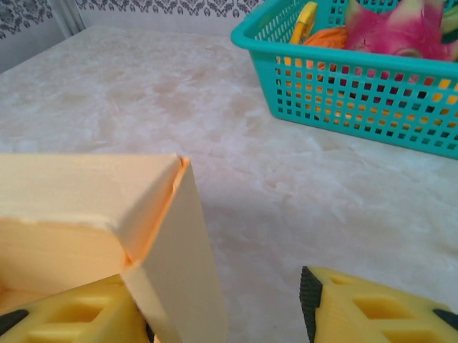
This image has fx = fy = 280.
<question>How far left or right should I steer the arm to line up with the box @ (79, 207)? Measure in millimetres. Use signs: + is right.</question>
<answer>-34</answer>
